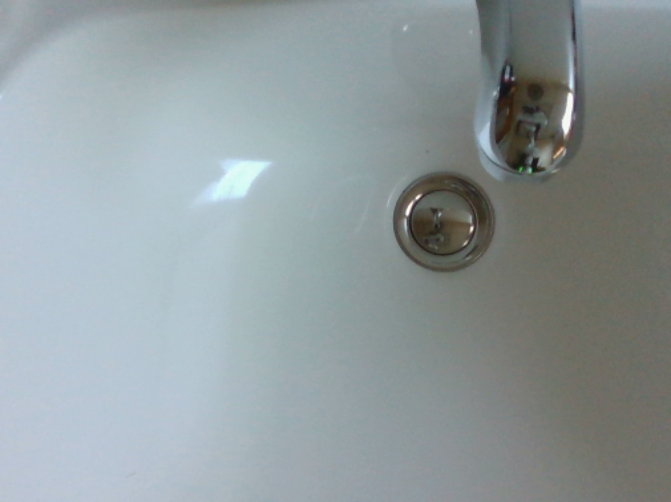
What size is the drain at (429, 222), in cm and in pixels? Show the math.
Physical span ≈ 5.6 cm
Edges: (393, 222), (493, 222)
Apparent span = 493 - 393 = 100 px
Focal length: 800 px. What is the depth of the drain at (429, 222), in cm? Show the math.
Depth = focal length × physical span / apparent span = 800 × 5.6 / 100 = 44.8 cm
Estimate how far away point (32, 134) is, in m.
0.329
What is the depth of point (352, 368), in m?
0.444
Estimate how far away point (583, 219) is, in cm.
44.1
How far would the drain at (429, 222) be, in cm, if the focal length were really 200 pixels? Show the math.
Depth = focal length × physical span / apparent span = 200 × 5.6 / 100 = 11.2 cm
